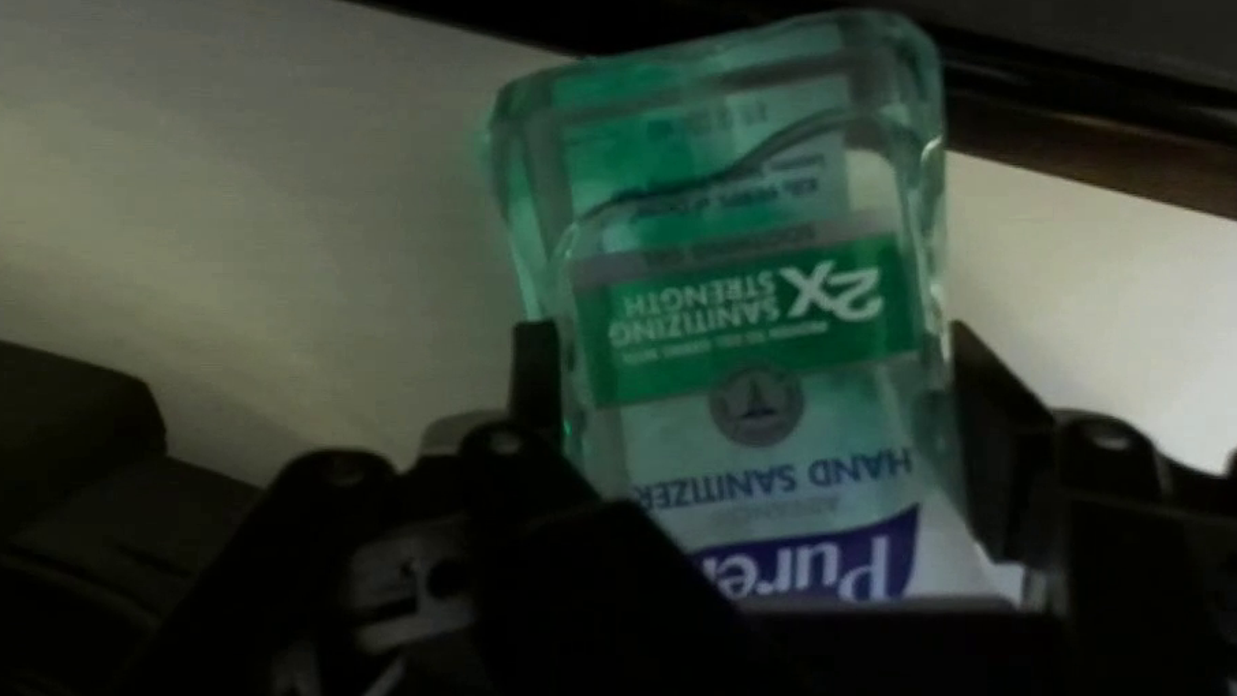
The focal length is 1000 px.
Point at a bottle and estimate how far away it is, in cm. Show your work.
Location: (717, 167)
Opposite edges: (558, 329), (940, 299)
Apparent size = √((940 − 558)² + (329 − 299)²) = 383 px
Actual size ≈ 5.7 cm
Depth = focal length × actual size ÷ apparent size = 1000 × 5.7 ÷ 383 = 14.9 cm
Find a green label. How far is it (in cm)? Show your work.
Location: (796, 310)
Opposite edges: (584, 349), (912, 291)
Apparent size = √((912 − 584)² + (349 − 291)²) = 333 px
Actual size ≈ 4.8 cm
Depth = focal length × actual size ÷ apparent size = 1000 × 4.8 ÷ 333 = 14.4 cm
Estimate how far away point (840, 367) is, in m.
0.146
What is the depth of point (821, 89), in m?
0.146
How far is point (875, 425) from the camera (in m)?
0.146
